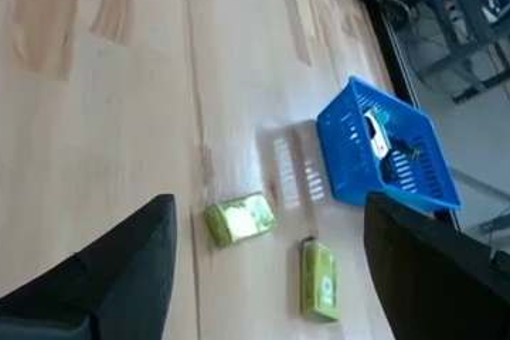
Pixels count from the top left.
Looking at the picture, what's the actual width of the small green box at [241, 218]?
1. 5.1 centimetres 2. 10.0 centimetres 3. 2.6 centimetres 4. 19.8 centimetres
3

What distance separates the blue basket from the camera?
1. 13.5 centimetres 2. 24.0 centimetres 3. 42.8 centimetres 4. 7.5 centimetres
3

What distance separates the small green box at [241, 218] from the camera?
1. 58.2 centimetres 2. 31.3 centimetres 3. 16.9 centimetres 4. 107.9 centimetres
2

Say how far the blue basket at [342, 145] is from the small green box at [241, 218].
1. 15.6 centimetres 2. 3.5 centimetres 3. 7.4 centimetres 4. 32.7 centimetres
1

